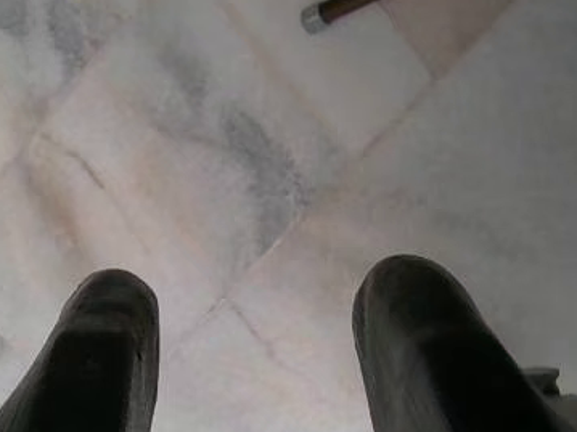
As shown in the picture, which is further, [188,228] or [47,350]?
[188,228]

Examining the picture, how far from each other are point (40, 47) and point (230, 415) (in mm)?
440

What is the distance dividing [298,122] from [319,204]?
8.5cm

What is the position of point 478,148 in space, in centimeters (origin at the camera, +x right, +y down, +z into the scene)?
(17.6, -6.2, 64.6)

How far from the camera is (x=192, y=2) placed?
687 millimetres

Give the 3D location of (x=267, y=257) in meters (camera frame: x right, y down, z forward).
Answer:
(-0.022, 0.042, 0.658)

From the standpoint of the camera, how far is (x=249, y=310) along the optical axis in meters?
0.653

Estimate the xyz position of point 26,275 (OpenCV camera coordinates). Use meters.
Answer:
(-0.279, 0.063, 0.674)

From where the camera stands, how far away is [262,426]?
642mm

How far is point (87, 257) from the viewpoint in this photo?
26.41 inches

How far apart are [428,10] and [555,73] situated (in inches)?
5.16

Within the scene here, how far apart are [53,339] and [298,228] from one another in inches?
23.09

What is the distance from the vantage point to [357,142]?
65.9 cm

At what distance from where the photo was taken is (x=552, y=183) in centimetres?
63.7

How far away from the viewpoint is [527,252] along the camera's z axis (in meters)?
0.636

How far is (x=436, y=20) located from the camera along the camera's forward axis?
0.661 metres

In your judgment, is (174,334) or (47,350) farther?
(174,334)

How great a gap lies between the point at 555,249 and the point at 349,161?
20.6 centimetres

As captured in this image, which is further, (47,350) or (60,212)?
(60,212)

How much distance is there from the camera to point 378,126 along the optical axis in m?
0.658

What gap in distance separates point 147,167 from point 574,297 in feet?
1.407
